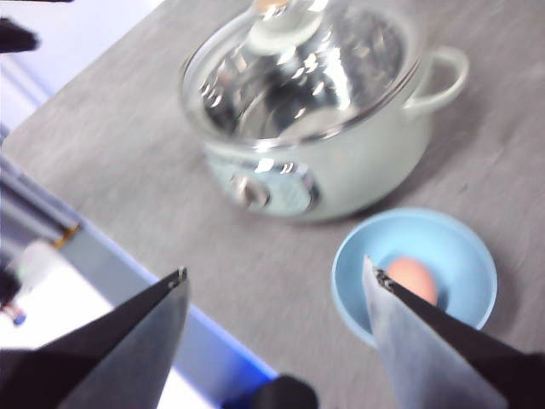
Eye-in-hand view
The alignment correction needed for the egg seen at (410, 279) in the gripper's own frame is 11 centimeters to the right and 10 centimeters down.
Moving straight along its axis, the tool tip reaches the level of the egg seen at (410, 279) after 16 centimeters.
